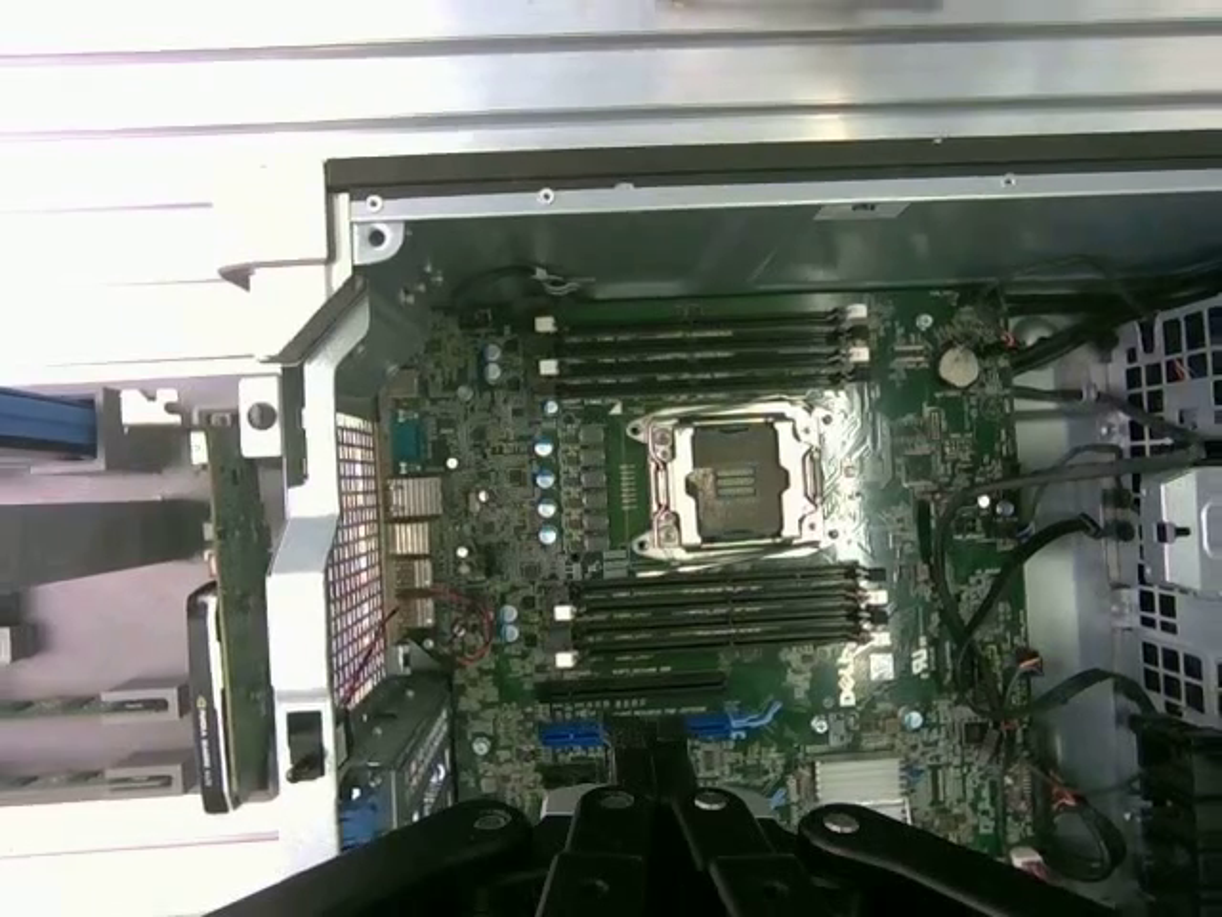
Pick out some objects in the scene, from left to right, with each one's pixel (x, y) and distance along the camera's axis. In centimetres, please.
1. blue plastic part: [41, 405], 30.7 cm
2. green circuit board: [241, 537], 31.0 cm
3. blue plastic part: [359, 818], 24.1 cm
4. blue plastic part: [407, 436], 35.6 cm
5. black cable: [461, 297], 33.2 cm
6. green circuit board: [545, 490], 36.5 cm
7. silver CPU socket: [734, 478], 36.6 cm
8. black cable: [1014, 560], 35.8 cm
9. black cable: [1064, 692], 35.2 cm
10. black cable: [1102, 400], 38.7 cm
11. black cable: [1110, 845], 36.1 cm
12. black cable: [1188, 285], 36.6 cm

